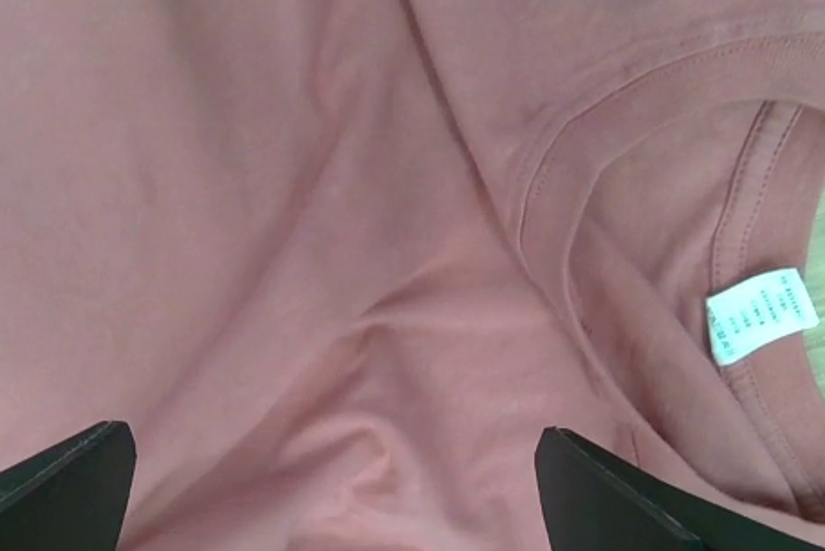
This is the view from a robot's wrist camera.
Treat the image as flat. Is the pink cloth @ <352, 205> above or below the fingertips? Above
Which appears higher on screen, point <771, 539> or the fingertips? The fingertips
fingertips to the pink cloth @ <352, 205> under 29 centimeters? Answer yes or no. Yes
